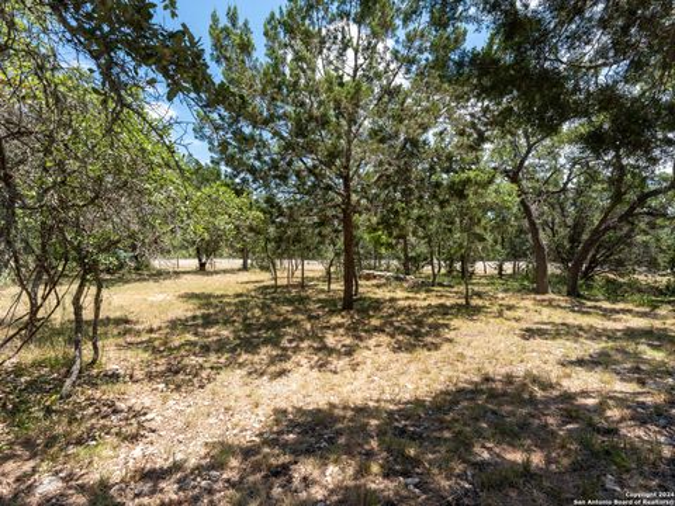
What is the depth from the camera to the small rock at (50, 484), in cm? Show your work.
Edge pixels: (34, 489), (62, 482)
Physical size across the view ~ 25.6 cm
Apparent size = sqrt((62 - 34)**2 + (489 - 482)**2) = 29 px
Focal length ~ 330 px
Depth = focal length * physical size / apparent size = 330 * 25.6 / 29 = 291.3 cm
